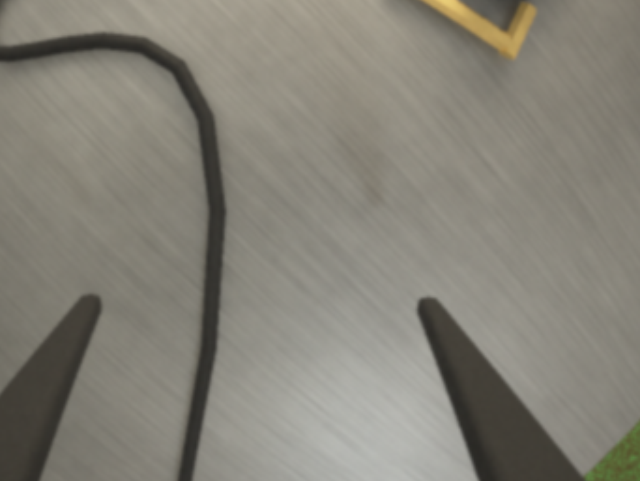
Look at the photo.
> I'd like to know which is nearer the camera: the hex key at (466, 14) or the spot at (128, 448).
the hex key at (466, 14)
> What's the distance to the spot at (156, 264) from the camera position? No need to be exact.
approx. 18 centimetres
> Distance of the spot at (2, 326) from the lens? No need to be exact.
approx. 18 centimetres
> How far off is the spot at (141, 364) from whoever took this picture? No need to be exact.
approx. 19 centimetres
